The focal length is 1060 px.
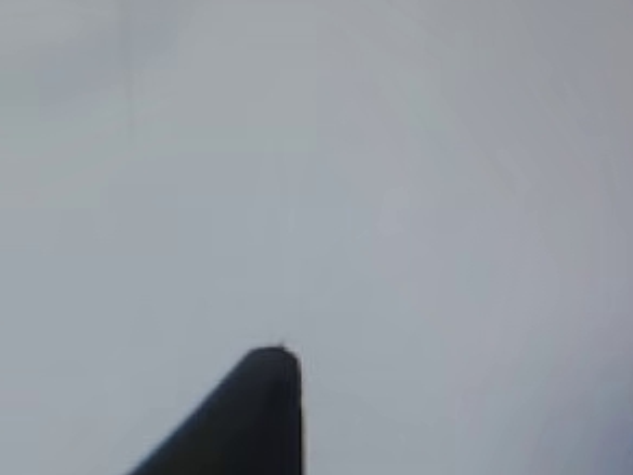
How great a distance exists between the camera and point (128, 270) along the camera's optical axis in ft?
0.945

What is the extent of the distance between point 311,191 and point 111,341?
0.211 ft

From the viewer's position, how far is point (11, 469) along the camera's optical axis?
29.8 centimetres

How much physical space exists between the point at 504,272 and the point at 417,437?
0.053 metres

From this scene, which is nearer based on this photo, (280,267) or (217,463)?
(217,463)

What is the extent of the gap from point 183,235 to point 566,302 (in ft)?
0.354

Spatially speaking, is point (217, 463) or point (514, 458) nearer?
point (217, 463)

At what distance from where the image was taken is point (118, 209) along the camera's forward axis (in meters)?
0.284

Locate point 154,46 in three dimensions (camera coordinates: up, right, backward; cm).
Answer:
(4.8, -4.1, -27.4)

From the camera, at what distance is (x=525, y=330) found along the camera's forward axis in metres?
0.301

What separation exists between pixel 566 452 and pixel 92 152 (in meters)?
0.157

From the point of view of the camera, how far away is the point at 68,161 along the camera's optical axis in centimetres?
28.0

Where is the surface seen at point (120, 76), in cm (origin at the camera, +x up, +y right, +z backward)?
(4.1, -4.9, -27.6)

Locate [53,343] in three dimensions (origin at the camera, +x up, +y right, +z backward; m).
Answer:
(-0.027, -0.067, -0.291)

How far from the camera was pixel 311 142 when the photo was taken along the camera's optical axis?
0.929ft

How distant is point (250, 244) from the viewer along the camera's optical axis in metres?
0.289

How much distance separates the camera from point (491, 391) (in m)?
0.304

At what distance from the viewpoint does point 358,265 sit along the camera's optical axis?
0.292m

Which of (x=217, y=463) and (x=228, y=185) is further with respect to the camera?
(x=228, y=185)

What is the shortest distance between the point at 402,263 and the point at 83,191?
85 mm

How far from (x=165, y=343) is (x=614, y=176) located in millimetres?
130
